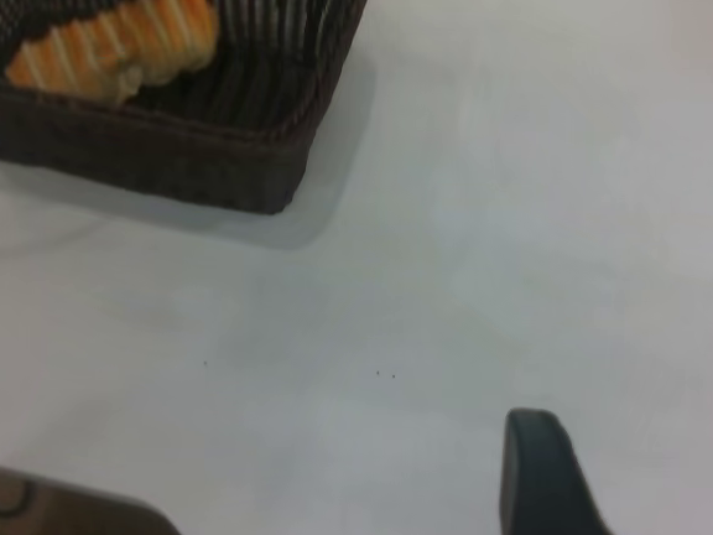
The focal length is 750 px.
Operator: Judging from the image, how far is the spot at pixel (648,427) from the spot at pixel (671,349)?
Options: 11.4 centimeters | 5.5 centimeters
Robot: 5.5 centimeters
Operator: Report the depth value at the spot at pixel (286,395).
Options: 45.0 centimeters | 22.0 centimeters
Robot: 45.0 centimeters
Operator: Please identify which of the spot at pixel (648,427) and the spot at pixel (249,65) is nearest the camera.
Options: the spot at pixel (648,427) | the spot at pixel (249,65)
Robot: the spot at pixel (648,427)
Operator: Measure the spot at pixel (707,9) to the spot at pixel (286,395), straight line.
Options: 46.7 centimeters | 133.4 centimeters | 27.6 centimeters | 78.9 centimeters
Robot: 46.7 centimeters
